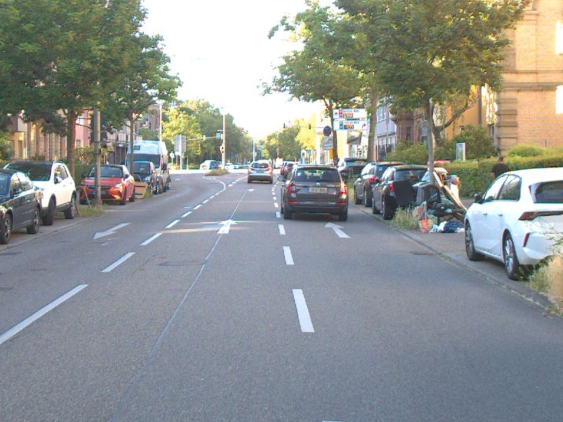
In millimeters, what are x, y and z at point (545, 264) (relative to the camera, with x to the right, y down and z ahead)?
(3252, 622, 12017)

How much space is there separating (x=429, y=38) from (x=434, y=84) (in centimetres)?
121

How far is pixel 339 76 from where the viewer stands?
51.2m

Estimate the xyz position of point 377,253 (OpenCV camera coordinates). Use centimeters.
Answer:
(169, 71, 1716)

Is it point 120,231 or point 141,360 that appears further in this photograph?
point 120,231

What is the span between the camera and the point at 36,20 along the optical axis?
27368mm

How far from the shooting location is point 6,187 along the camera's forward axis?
20451mm

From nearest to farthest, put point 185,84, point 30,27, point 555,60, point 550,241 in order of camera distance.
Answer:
1. point 550,241
2. point 30,27
3. point 185,84
4. point 555,60

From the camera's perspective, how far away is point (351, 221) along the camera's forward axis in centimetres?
2569

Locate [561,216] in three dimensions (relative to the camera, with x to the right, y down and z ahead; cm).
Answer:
(363, 5, 1259)

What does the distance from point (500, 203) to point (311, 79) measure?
121 ft

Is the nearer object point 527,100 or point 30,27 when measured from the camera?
point 30,27

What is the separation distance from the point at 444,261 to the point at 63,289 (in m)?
6.85

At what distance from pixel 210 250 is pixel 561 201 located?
6.49 m

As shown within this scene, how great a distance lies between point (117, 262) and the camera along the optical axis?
1524cm

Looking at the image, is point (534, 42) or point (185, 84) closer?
point (185, 84)

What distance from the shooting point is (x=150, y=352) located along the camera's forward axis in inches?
303

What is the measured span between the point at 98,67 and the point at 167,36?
158 inches

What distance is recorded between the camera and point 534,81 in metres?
51.7

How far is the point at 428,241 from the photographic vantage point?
1952 centimetres

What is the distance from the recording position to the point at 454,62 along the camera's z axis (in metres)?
25.3

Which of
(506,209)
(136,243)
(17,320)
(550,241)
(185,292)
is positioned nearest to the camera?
(17,320)

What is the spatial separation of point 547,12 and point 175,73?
835 inches
